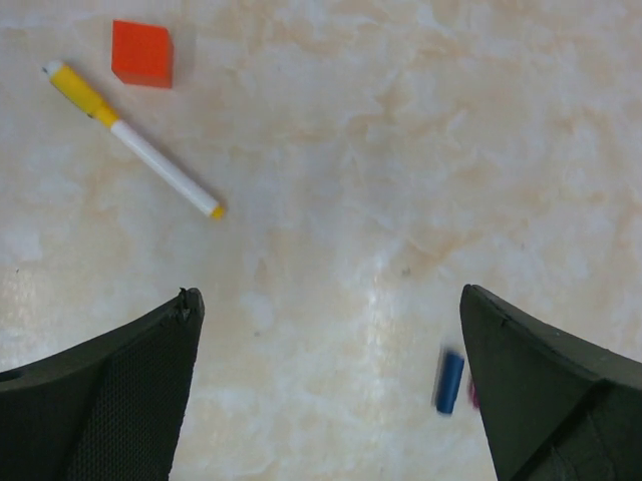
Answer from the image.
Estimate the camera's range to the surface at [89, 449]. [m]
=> 0.078 m
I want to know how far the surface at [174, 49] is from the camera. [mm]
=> 237 mm
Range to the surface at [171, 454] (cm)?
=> 11.8 cm
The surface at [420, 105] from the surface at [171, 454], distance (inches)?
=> 9.2 in
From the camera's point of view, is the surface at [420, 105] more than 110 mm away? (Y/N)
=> Y
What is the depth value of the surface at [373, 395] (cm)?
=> 28.3 cm
